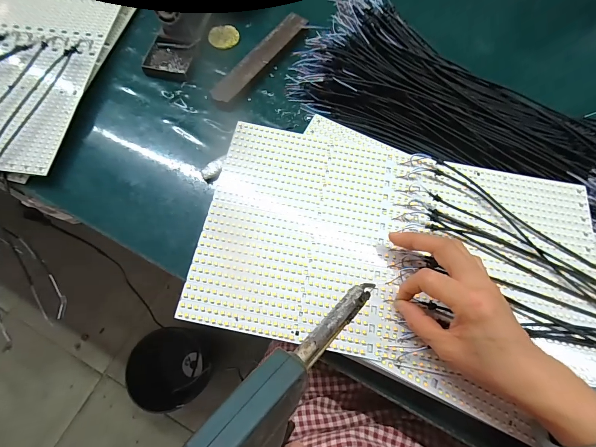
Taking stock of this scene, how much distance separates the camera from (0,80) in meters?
0.414

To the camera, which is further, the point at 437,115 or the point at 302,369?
the point at 437,115

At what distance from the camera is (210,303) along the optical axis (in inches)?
11.72

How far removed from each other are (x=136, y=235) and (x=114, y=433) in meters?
0.925

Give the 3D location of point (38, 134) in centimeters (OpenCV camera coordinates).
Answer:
(-32.9, -11.3, 38.4)

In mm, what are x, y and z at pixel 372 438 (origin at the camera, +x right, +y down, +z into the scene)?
(85, 244, 343)

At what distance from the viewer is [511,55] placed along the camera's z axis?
43.06 inches

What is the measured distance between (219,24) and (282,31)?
0.103 m

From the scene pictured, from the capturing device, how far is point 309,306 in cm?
30.0

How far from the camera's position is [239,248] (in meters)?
0.317

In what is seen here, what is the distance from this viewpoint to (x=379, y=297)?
306 mm

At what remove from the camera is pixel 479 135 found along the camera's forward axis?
1.289 feet

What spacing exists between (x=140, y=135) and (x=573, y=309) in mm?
539

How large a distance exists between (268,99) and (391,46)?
180mm

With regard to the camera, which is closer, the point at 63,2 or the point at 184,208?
the point at 184,208

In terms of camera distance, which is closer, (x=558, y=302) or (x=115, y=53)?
(x=558, y=302)

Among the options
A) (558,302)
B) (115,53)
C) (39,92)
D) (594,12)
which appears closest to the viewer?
(558,302)

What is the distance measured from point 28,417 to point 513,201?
1370 millimetres

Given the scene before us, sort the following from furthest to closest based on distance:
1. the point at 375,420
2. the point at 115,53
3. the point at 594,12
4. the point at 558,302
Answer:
1. the point at 594,12
2. the point at 115,53
3. the point at 375,420
4. the point at 558,302

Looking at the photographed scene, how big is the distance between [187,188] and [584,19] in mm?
1276

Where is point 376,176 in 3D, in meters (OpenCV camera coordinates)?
(0.092, -0.055, 0.355)

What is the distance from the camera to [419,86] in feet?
1.314

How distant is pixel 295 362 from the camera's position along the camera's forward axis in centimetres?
19.7
